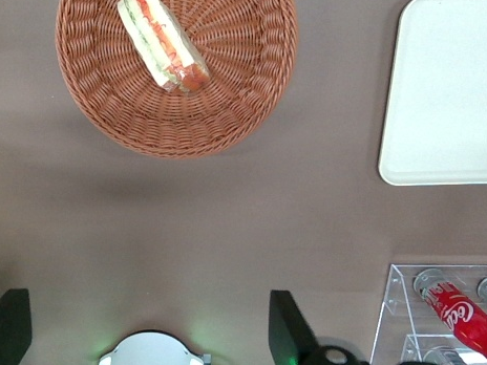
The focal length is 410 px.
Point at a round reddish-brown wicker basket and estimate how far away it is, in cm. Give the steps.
Pixel: (244, 3)
Edges: (56, 33), (297, 33)
Apparent span = 297 - 56 = 241 px
Physical span: about 29.0 cm
Distance from the camera = focal length * physical span / apparent span = 410 * 29.0 / 241 = 49.3 cm
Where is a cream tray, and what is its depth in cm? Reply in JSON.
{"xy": [460, 86], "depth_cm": 55.7}
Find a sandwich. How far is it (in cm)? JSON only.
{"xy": [159, 38], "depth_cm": 44.7}
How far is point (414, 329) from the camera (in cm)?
69.0
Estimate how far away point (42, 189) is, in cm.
62.5
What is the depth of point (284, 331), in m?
0.123
